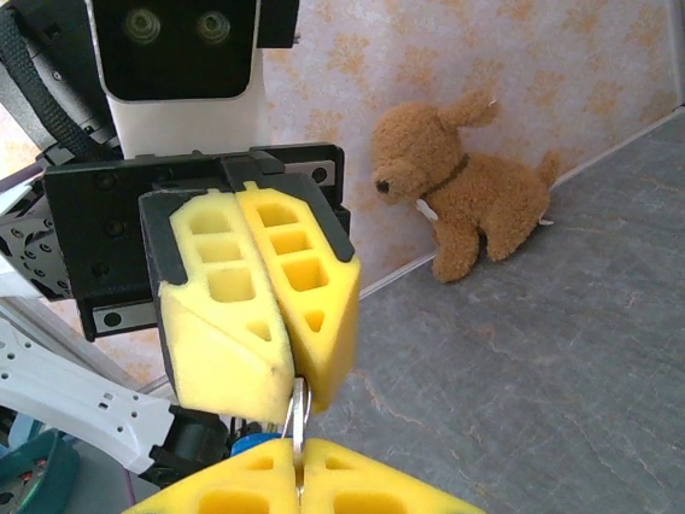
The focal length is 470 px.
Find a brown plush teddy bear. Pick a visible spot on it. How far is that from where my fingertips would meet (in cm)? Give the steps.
Where the fingertips would meet: at (305, 463), depth ≈ 9.3 cm
Brown plush teddy bear: at (472, 193), depth ≈ 56.6 cm
Forward = object depth − fingertip depth = 56.6 − 9.3 = 47.3 cm
Right of the fingertips ≈ 20.2 cm
Down from the fingertips ≈ -14.6 cm
Distance = √(forward² + right² + down²) = √(47.3² + 20.2² + (-14.6)²) = 53.5 cm
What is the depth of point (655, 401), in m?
0.385
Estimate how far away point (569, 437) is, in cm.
40.2
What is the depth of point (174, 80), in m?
0.138
